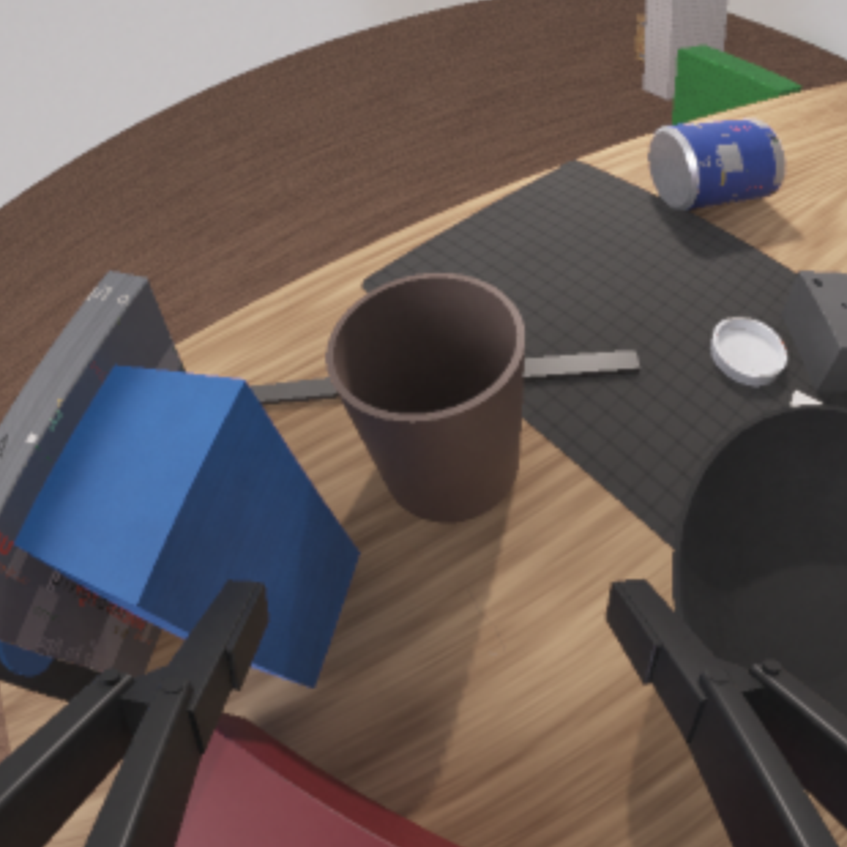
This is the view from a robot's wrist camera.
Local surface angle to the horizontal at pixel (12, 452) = 15°
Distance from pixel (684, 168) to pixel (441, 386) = 10.8in
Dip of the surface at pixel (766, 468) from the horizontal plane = 49°
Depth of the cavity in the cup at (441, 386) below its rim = 3.9in
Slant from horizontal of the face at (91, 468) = 0°
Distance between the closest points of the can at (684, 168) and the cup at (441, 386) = 9.9in
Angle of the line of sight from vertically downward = 36°
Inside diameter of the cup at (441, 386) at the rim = 3.1in
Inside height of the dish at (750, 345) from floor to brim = 0.3in
